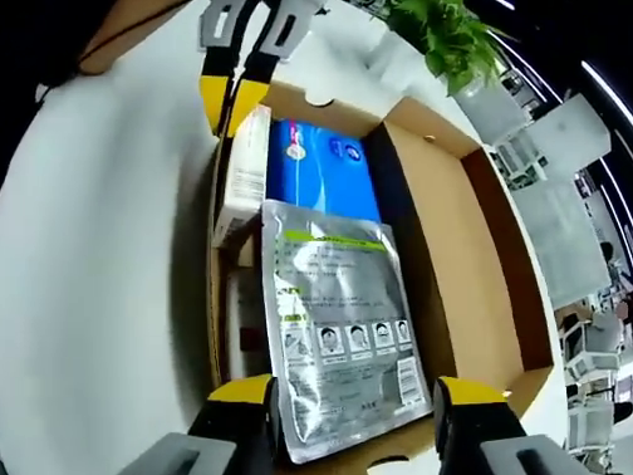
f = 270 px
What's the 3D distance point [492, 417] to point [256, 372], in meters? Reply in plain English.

Around 0.144 metres, point to point.

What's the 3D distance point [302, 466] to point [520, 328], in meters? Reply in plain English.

Around 0.266 metres, point to point.

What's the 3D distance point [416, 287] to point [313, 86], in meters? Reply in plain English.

Around 0.380 metres, point to point.

